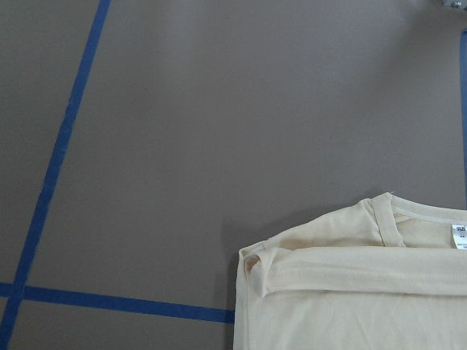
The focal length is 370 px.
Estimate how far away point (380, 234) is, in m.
0.355
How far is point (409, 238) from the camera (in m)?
0.360
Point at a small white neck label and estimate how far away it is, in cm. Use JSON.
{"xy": [463, 240], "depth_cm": 37.2}
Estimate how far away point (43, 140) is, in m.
0.317
